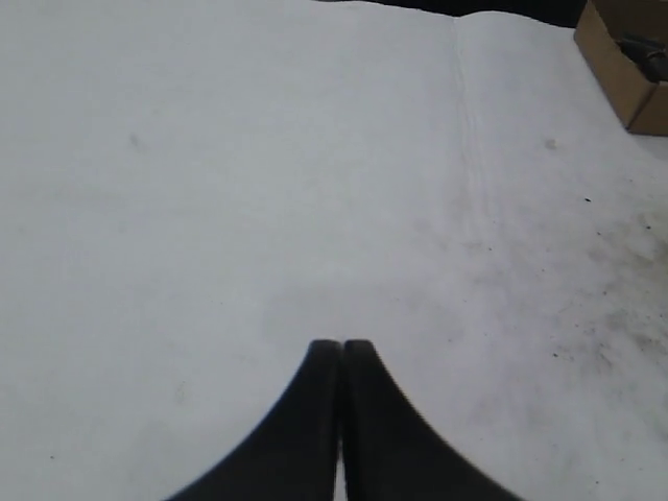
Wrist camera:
What's the camera's distance to pixel (184, 49) (inches)? Round it. Digits only. 16
What's the camera's distance to pixel (67, 450) (inches)? Round it. Digits only. 8
What's the camera's distance to pixel (164, 19) (inches)? Round it. Digits only. 17
What's the camera's distance to pixel (300, 273) (inches)? Round it. Digits only. 10
What's the camera's distance to pixel (508, 306) (inches)? Round it. Digits only. 10
